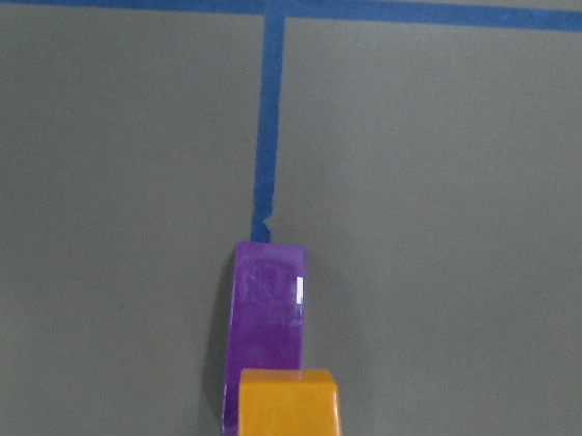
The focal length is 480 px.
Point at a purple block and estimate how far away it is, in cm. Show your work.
Location: (268, 276)
Opposite edges: (227, 357), (300, 363)
Apparent size = √((300 − 227)² + (363 − 357)²) = 73 px
Real size ≈ 3.1 cm
Distance from the camera = focal length × real size ÷ apparent size = 480 × 3.1 ÷ 73 = 20.4 cm
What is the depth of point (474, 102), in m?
0.229
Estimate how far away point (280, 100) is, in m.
0.230
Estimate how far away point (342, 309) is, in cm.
23.1
